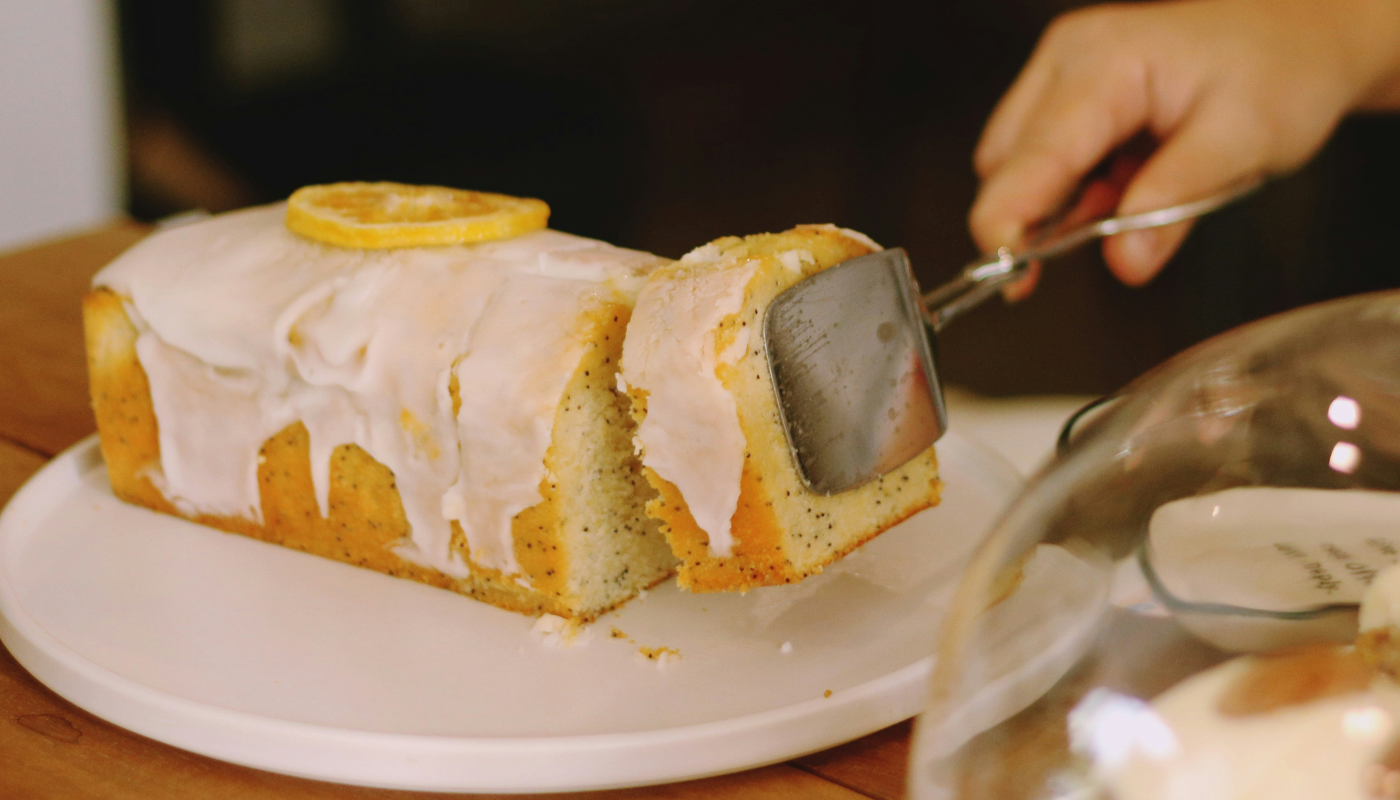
Checking: how far is the dried lemon slice garnish from my camera right now?
(1) 25.9 cm
(2) 43.6 cm
(3) 73.6 cm

2

Determine the distance from the cake server @ column 889, row 345 to the lemon poppy seed loaf cake @ column 469, row 401.
(1) 4.3 cm
(2) 9.0 cm

2

So how long's the dried lemon slice garnish?
(1) 4.0 cm
(2) 6.2 cm

2

Estimate the lemon poppy seed loaf cake @ column 469, row 401's real width, not how big it looks in the image.
(1) 8.7 cm
(2) 18.8 cm

1

the depth at the cake server?
(1) 27.3 cm
(2) 38.7 cm

2

What depth does the camera see the lemon poppy seed loaf cake @ column 469, row 401 at?
(1) 14.3 cm
(2) 23.6 cm
(3) 64.5 cm
(4) 39.1 cm

4

